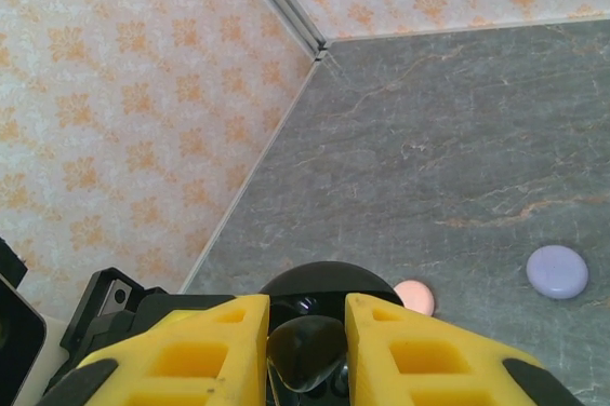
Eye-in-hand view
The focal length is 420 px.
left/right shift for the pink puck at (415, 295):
113 millimeters right.
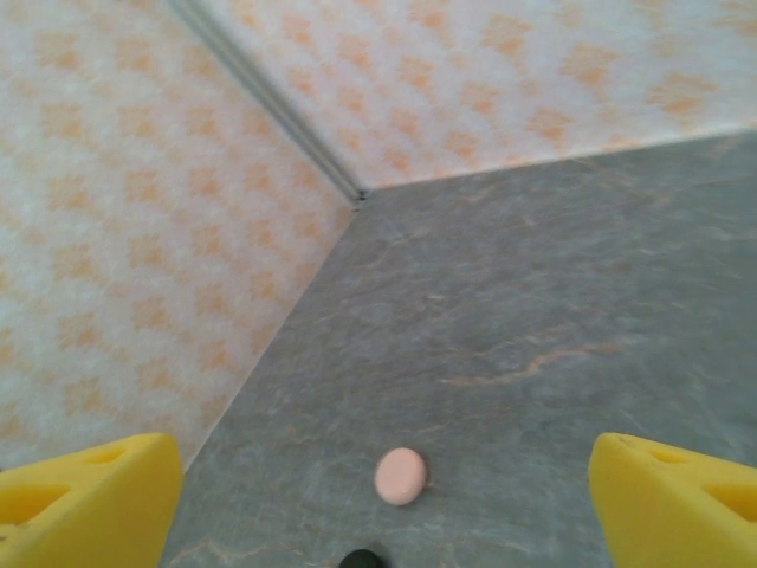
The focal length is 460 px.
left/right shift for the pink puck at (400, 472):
15 millimeters right.
